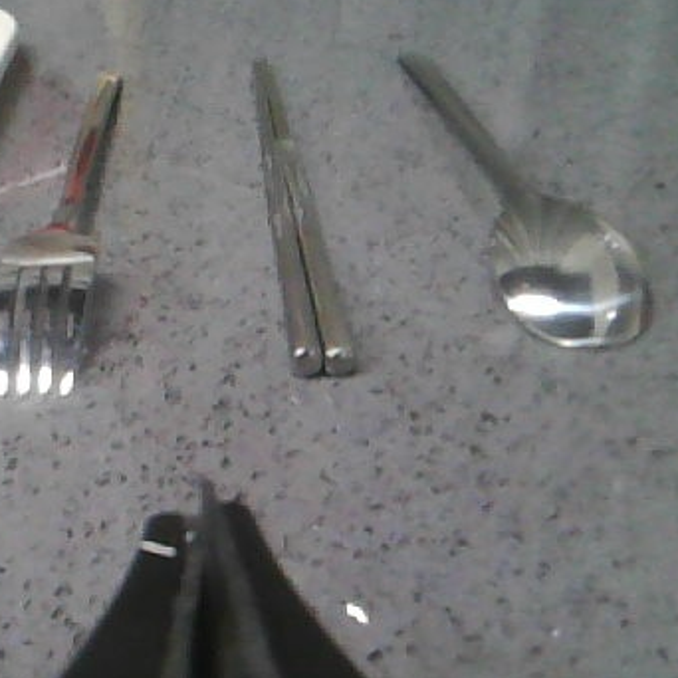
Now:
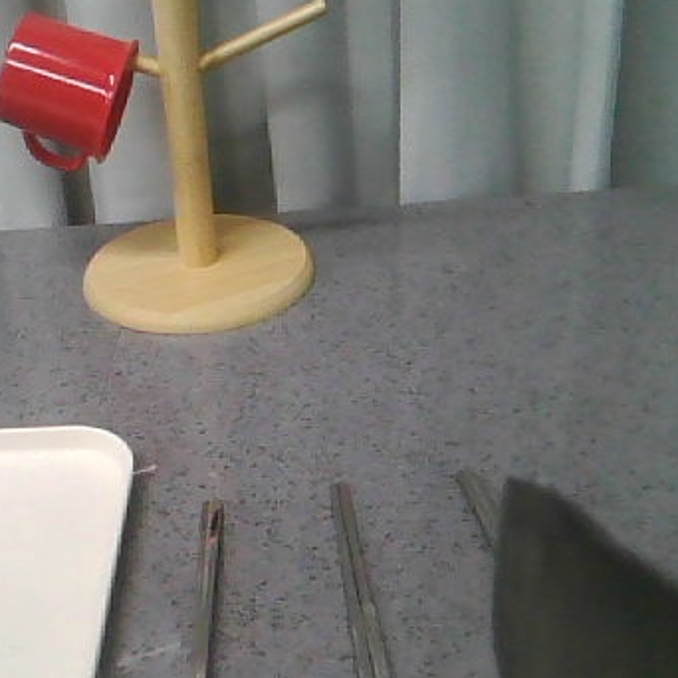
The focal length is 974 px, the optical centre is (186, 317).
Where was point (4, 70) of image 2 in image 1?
out of view
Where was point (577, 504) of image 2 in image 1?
[535, 77]
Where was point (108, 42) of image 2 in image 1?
out of view
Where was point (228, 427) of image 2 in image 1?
[136, 25]
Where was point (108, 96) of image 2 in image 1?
out of view
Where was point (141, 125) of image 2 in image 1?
out of view
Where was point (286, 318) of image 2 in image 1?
out of view
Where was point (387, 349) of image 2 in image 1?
out of view
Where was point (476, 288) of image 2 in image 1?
out of view
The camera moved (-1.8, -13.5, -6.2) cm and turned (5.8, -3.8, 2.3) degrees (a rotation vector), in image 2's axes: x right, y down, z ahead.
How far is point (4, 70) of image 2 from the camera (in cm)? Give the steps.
Same point in image 1: out of view, so can't triangulate
Depth ~ 54.3 cm
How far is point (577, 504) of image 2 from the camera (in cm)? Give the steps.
Same point in image 1: (535, 77)
Lens distortion: small
With the camera's turn undone = (535, 77) rotated by (-5.8, 3.8, -2.3) degrees = (594, 160)
Parallax in y = 160 - 504 = -344 px
Pixels from centre = 160 - 317 = -157 px
Depth = (focal length * move down - pixels from centre * move ahead) / parallax = (974 * (-13.5) - (-157) * (-6.2)) / (-344) = (-13149 - 973.4) / (-344) = -14122.4 / (-344) = 41.1 cm
